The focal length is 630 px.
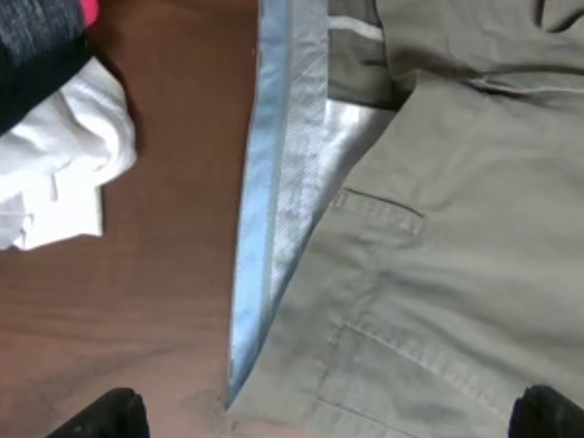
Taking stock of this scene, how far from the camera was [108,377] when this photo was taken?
342mm

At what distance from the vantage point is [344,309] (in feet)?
1.148

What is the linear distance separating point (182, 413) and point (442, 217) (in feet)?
0.590

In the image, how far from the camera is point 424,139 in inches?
13.75

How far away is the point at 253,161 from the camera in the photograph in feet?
1.139

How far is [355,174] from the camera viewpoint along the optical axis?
0.350m

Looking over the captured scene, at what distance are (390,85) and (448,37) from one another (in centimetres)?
4.7

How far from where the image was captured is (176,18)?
35.7 centimetres

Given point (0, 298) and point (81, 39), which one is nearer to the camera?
point (81, 39)

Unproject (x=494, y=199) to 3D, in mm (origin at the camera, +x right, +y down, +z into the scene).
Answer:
(118, -11, 358)

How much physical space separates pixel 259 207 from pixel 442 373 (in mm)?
138

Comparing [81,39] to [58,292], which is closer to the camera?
[81,39]

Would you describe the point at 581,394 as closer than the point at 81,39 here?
No

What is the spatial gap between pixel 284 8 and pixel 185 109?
0.080m

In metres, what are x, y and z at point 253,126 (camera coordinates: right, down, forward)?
(-0.021, -0.051, 0.347)

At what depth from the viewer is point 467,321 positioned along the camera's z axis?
0.352 meters

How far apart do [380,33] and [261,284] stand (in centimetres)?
16.1

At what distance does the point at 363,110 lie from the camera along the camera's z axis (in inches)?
14.00

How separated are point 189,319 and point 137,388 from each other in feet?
0.148

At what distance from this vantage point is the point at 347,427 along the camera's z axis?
1.137 feet

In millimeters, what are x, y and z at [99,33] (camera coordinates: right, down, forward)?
(-107, -104, 354)
